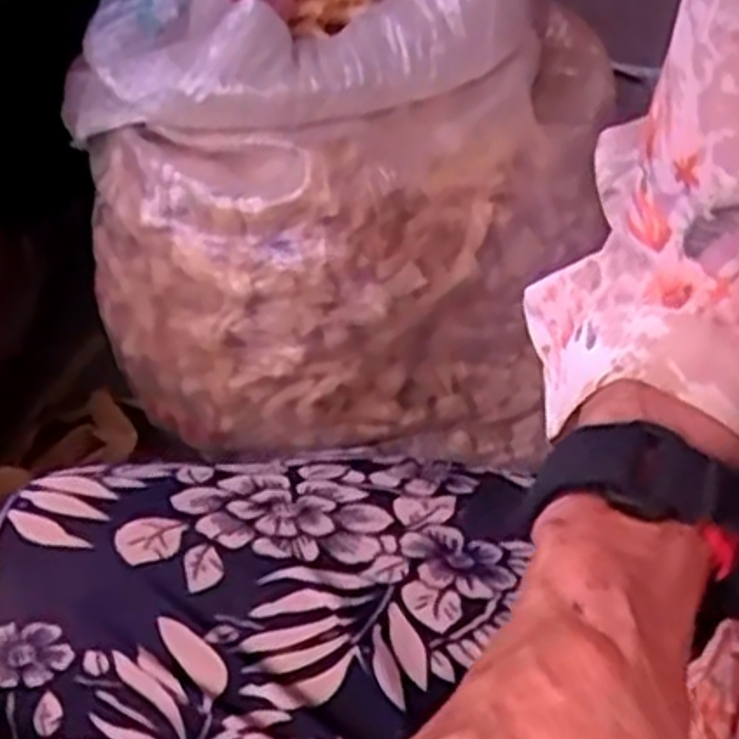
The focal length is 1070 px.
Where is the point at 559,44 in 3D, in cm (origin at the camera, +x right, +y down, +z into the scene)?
(13.6, -23.3, 75.5)

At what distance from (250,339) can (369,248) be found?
0.329 ft

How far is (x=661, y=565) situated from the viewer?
0.790ft

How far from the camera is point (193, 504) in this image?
360 mm

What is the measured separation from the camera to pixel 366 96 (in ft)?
2.113

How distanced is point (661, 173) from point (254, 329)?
1.444 ft

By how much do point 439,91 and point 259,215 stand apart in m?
0.151

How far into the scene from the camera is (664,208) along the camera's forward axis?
0.262 m

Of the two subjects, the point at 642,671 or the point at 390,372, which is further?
the point at 390,372

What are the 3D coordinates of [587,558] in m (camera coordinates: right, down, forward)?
(0.047, 0.041, 0.231)

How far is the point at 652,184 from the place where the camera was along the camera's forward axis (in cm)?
26.3

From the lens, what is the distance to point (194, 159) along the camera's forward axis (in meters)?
0.665

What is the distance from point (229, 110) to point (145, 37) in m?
0.086

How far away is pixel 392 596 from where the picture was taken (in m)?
0.347

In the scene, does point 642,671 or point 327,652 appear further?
point 327,652

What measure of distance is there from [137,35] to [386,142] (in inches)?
6.97

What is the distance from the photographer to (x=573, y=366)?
30.9 cm

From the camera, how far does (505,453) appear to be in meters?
0.737

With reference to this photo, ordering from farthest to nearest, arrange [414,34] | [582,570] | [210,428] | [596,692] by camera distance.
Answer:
1. [210,428]
2. [414,34]
3. [582,570]
4. [596,692]

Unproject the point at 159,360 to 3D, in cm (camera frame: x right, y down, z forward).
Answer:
(-14.2, -0.6, 73.0)

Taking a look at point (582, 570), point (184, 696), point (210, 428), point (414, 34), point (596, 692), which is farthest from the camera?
point (210, 428)

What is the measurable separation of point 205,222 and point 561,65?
29.5cm

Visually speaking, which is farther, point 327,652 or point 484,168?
point 484,168
